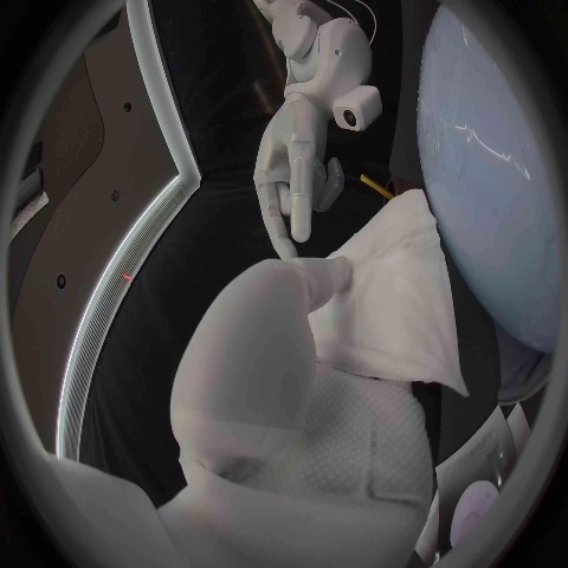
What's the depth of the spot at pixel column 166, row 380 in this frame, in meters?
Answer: approximately 0.591 m
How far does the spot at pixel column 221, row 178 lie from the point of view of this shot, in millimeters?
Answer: approximately 1246 mm
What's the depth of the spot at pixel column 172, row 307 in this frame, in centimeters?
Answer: approximately 76.8 cm
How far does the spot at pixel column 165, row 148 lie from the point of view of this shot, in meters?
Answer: approximately 0.915 m
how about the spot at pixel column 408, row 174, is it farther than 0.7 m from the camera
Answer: no
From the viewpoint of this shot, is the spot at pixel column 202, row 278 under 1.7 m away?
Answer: yes
